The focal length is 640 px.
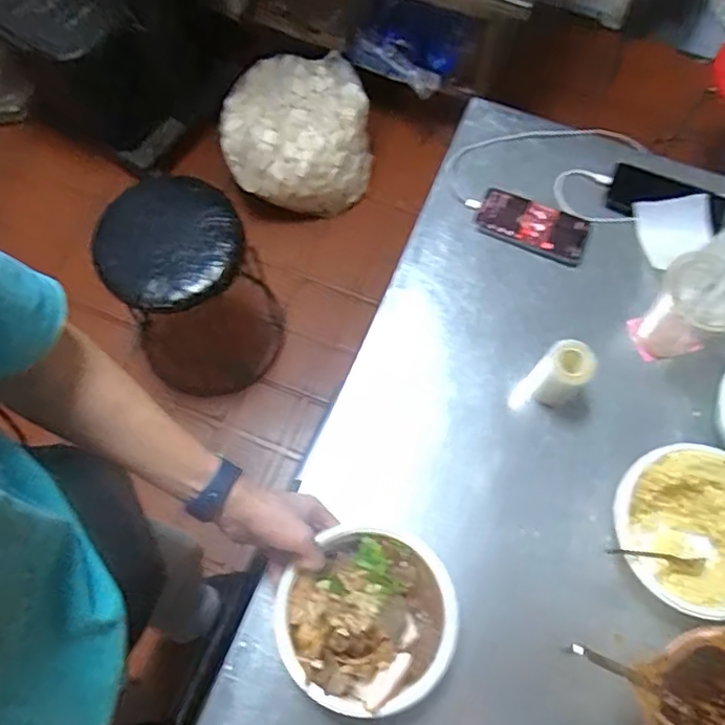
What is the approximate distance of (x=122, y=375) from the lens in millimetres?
542

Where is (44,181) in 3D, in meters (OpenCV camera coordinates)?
(-0.883, -0.502, 1.776)

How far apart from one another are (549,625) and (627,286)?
420 mm

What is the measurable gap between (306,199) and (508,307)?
37.32 inches

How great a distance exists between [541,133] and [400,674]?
0.709 metres

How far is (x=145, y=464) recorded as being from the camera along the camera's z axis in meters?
0.545

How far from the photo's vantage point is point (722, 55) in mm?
1550

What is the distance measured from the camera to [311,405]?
5.106 ft

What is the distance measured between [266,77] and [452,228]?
3.077 feet

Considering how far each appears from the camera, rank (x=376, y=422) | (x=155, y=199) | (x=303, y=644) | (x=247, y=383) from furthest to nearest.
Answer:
1. (x=247, y=383)
2. (x=155, y=199)
3. (x=376, y=422)
4. (x=303, y=644)

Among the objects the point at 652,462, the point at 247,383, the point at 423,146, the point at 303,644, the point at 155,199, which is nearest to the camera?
the point at 303,644

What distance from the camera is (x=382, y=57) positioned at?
5.266ft

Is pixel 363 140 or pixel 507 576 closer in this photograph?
pixel 507 576

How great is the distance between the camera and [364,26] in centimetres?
158.7

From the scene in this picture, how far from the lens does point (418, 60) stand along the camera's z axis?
157.9 cm

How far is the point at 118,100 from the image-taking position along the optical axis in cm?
159.4

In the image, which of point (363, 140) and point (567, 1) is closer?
point (363, 140)

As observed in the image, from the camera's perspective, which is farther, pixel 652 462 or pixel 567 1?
pixel 567 1

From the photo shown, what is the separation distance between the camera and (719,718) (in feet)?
1.974

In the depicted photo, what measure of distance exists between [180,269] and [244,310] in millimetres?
478

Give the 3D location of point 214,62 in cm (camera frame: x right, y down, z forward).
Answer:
(-36.8, -74.5, 158.7)

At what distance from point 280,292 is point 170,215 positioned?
49.5cm

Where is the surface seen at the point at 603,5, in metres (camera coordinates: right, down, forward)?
(0.782, -1.156, 2.073)
